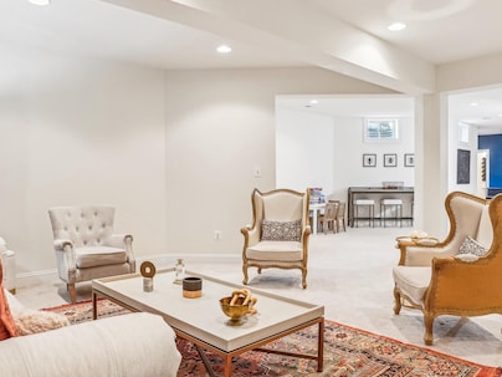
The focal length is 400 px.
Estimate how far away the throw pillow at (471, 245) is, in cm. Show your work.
Edge pixels: (458, 250), (488, 250)
Actual size ~ 22.4 cm
Size in pixels = 488 - 458 = 30 px
Depth = focal length * actual size / size in pixels = 400 * 22.4 / 30 = 298.7 cm
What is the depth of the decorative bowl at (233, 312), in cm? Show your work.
Edge pixels: (220, 307), (249, 307)
Actual size ~ 15.5 cm
Size in pixels = 249 - 220 = 29 px
Depth = focal length * actual size / size in pixels = 400 * 15.5 / 29 = 213.8 cm
